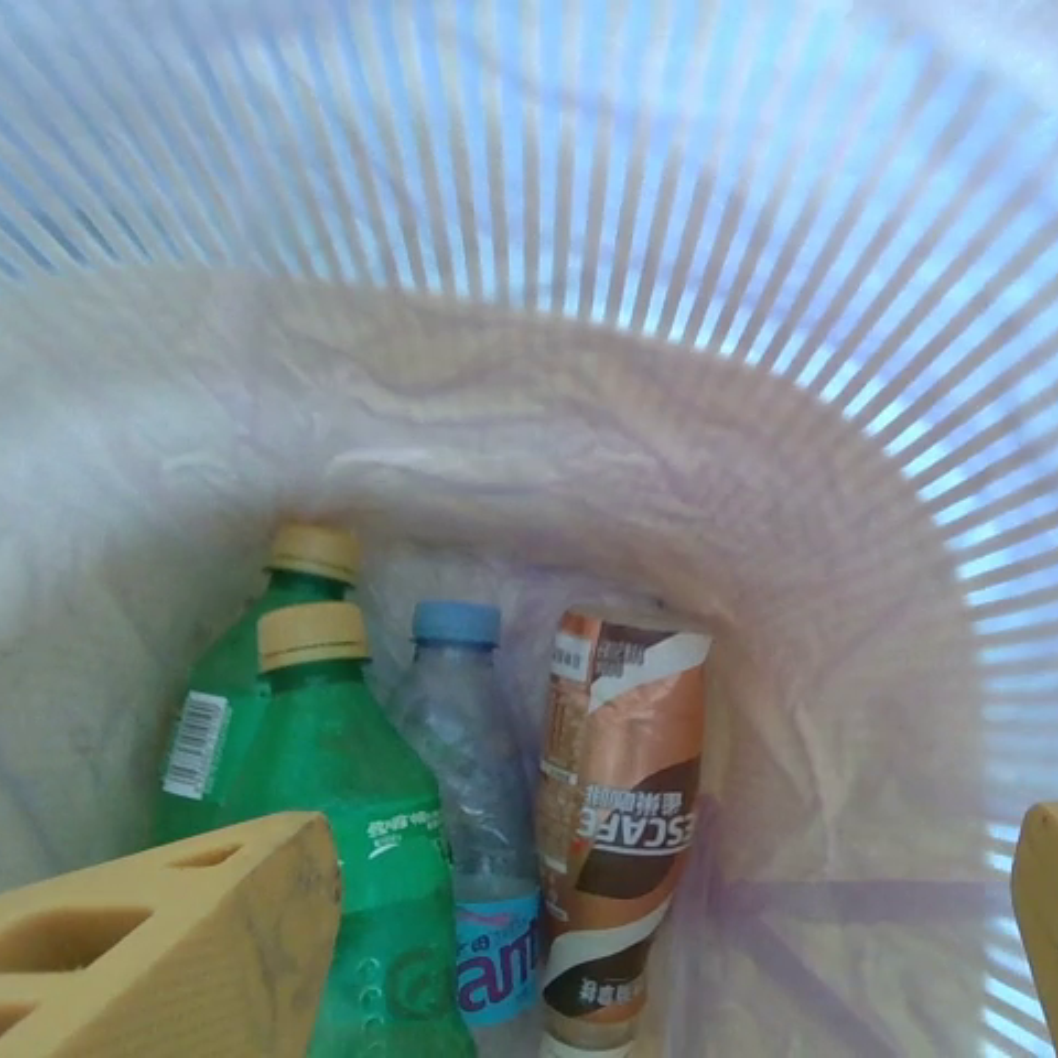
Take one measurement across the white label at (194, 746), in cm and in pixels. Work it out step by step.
Real size ~ 3.2 cm
Opposite edges: (181, 796), (209, 694)
Apparent size = sqrt((209 - 181)**2 + (796 - 694)**2) = 106 px
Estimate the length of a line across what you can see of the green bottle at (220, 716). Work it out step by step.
Real size ~ 11.0 cm
Opposite edges: (154, 832), (327, 530)
Apparent size = sqrt((327 - 154)**2 + (832 - 530)**2) = 348 px
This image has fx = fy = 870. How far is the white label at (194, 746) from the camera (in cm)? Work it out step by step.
Depth = focal length * real size / apparent size = 870 * 3.2 / 106 = 26.3 cm
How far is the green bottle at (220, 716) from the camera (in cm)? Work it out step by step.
Depth = focal length * real size / apparent size = 870 * 11.0 / 348 = 27.5 cm
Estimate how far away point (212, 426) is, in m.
0.221
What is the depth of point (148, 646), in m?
0.268
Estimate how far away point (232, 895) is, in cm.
7.4
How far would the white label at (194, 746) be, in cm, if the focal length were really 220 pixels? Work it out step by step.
Depth = focal length * real size / apparent size = 220 * 3.2 / 106 = 6.6 cm
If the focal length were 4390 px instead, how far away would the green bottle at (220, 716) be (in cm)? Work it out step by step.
Depth = focal length * real size / apparent size = 4390 * 11.0 / 348 = 138.8 cm
